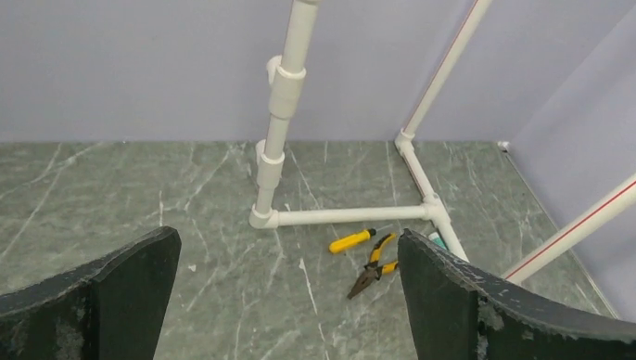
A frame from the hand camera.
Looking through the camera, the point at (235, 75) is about 698 mm away.
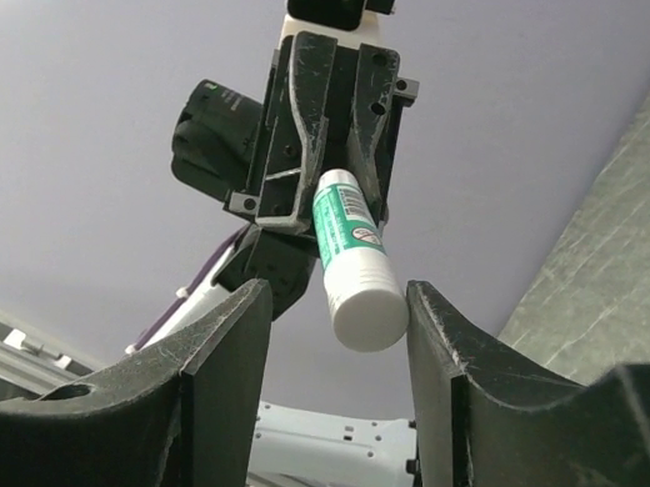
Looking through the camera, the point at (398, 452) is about 517 mm away.
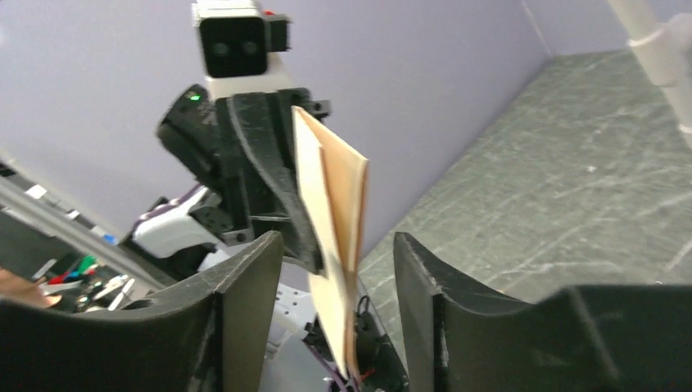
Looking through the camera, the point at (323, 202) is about 140 mm away.
